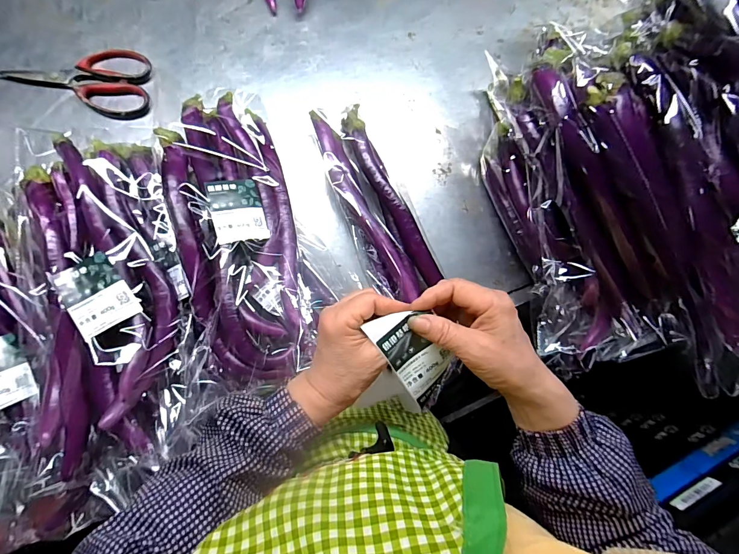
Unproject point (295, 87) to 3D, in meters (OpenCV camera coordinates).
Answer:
(-0.114, -0.291, 0.549)

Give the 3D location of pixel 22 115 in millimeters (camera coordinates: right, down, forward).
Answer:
(-476, -221, 491)

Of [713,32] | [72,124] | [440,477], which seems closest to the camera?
[440,477]

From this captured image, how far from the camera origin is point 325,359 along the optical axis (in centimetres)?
31.5

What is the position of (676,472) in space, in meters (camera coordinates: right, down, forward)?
(0.517, 0.329, 0.602)

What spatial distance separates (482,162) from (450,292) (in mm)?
331

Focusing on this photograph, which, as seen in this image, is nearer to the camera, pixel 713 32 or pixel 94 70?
pixel 713 32

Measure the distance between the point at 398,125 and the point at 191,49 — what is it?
0.330m

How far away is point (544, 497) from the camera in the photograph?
12.99 inches

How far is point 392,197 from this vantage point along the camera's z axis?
48.9cm

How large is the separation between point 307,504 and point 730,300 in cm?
48.7

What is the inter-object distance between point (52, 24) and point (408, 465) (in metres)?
0.737

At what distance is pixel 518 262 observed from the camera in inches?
22.23

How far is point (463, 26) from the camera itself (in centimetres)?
60.0

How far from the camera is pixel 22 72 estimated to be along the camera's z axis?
1.596ft

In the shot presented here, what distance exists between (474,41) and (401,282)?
44.5cm

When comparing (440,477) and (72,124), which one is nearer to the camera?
(440,477)

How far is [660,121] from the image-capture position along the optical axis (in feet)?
1.344

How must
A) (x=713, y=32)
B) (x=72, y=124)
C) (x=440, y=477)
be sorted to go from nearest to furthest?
(x=440, y=477), (x=713, y=32), (x=72, y=124)

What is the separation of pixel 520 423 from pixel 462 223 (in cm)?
31.6

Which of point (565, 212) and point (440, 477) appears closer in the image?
point (440, 477)

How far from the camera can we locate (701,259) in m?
0.405

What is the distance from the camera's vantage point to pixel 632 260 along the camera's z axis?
408 mm
